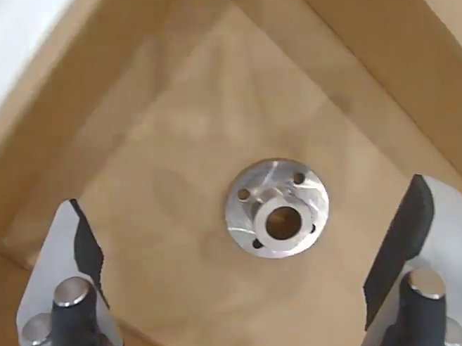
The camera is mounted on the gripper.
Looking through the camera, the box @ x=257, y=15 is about 17.0 cm away.
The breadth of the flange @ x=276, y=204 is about 5.8 cm.
